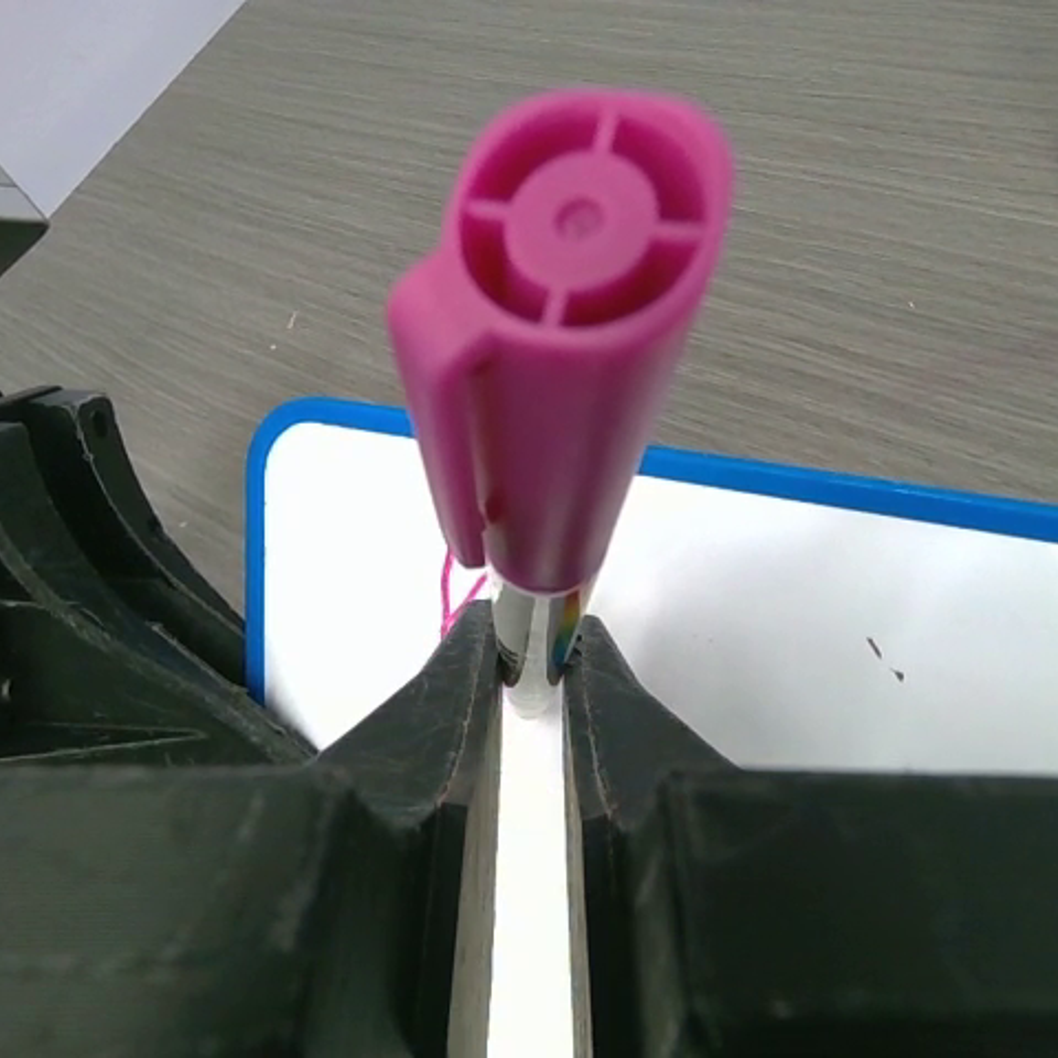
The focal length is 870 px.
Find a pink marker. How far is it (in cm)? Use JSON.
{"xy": [543, 320], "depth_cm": 5.0}
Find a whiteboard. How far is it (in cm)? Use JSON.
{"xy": [818, 627], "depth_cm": 16.3}
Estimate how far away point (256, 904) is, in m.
0.033
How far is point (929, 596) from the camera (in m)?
0.153
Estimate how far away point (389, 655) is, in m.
0.208
